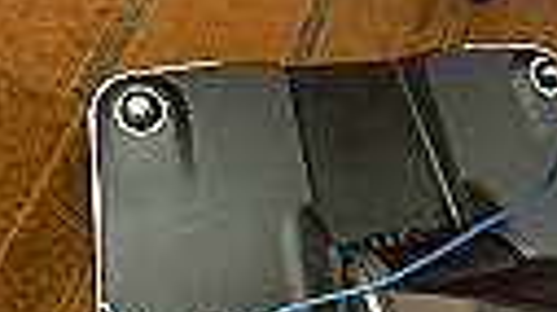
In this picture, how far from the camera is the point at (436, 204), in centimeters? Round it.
50 centimeters
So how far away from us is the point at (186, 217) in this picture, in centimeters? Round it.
42 centimeters
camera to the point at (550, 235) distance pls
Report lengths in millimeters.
503 millimeters
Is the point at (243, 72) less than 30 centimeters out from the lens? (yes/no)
no
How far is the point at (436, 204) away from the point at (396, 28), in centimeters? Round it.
52 centimeters
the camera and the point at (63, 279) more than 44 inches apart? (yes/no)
no
